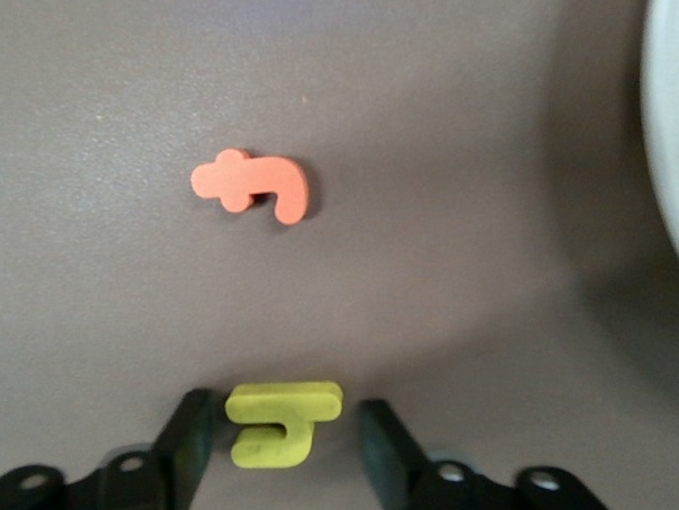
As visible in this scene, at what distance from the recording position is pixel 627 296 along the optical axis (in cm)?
13.9

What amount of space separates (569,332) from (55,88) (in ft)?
0.520

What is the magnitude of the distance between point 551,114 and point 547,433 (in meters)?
0.089

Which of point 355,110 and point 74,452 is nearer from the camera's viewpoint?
point 355,110

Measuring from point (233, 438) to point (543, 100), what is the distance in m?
0.130

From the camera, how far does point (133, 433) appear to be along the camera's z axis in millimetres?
157

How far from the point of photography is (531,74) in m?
0.130

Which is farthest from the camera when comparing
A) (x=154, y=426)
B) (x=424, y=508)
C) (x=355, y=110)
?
(x=154, y=426)

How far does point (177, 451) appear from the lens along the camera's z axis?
128 millimetres

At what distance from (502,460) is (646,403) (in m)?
0.043

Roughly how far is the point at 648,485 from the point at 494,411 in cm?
4.9

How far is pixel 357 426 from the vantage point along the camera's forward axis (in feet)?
0.498

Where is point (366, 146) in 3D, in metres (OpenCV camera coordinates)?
(0.007, -0.029, 0.136)

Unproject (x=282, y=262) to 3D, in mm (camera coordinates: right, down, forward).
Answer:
(-16, 2, 144)

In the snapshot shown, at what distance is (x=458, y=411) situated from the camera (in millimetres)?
149

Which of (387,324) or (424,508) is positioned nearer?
(424,508)

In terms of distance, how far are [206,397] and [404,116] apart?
10.0 cm

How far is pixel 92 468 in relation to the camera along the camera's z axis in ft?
0.524

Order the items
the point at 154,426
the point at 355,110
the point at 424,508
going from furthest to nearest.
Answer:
1. the point at 154,426
2. the point at 355,110
3. the point at 424,508

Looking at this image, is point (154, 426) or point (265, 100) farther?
point (154, 426)

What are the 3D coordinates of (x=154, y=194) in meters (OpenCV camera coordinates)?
(-0.053, -0.017, 0.142)

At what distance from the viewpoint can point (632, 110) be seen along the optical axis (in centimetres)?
12.9

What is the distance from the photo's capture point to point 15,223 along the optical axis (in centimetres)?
14.6
